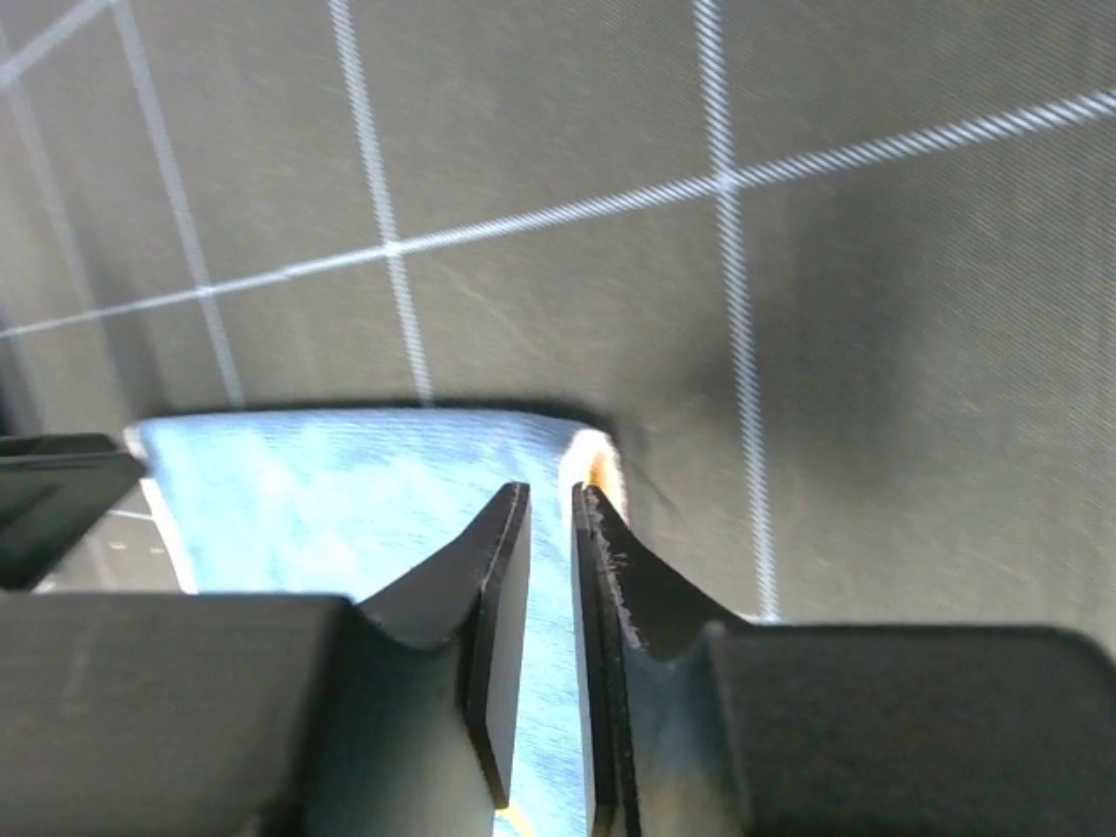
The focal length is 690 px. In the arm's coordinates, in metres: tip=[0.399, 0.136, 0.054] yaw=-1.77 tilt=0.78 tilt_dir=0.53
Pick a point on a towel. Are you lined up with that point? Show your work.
Towel: pixel (307, 501)
Spot straight below the gripper: (631, 447)
Error right in the picture ~ -0.135 m
Error up in the picture ~ -0.050 m
Picture right, in the arm's axes = (cos(yaw), sin(yaw)) = (cos(-1.77), sin(-1.77)) = (-0.198, -0.980)
Picture up, in the arm's axes = (-sin(yaw), cos(yaw)) = (0.980, -0.198)
Move = error right * picture right + error up * picture up = -0.135 * (-0.198, -0.980) + (-0.050) * (0.980, -0.198) = (-0.022, 0.142) m
Target = tip + move = (0.399, 0.136) + (-0.022, 0.142) = (0.377, 0.278) m
Distance to move = sqrt((-0.022)**2 + 0.142**2) = 0.144 m
Lined up (within 0.02 m)? 0.144 >= 0.02, so no
